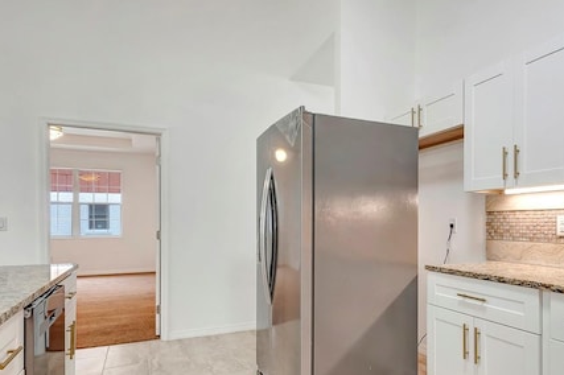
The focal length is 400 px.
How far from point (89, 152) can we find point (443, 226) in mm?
7867

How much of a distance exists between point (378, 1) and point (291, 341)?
2.91m

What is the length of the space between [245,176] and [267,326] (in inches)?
80.0

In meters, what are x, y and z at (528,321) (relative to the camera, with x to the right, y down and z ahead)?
(1.14, 0.62, 1.69)

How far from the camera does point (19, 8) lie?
381 centimetres

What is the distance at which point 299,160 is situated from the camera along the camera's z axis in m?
2.19

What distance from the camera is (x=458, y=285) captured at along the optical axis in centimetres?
210

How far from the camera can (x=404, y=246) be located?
7.77 feet

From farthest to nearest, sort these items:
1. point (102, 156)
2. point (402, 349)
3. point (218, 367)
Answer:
point (102, 156)
point (218, 367)
point (402, 349)

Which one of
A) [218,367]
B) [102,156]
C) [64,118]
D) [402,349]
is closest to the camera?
[402,349]

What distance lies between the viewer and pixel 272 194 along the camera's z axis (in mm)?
2520

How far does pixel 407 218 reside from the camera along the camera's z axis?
2.38 meters

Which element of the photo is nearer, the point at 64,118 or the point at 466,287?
the point at 466,287

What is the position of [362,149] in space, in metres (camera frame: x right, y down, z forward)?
(0.48, -0.22, 2.31)

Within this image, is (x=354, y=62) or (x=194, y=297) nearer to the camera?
(x=354, y=62)

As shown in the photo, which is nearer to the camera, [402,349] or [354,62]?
[402,349]

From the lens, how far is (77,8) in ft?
12.9

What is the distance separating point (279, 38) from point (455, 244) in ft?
9.77

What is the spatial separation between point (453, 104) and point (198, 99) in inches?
103

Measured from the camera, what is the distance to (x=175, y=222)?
4.08m

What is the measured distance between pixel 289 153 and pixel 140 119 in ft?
7.46

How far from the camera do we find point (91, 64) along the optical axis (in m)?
3.95

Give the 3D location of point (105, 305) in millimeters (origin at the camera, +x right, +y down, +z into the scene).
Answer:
(-2351, 1608, 5636)
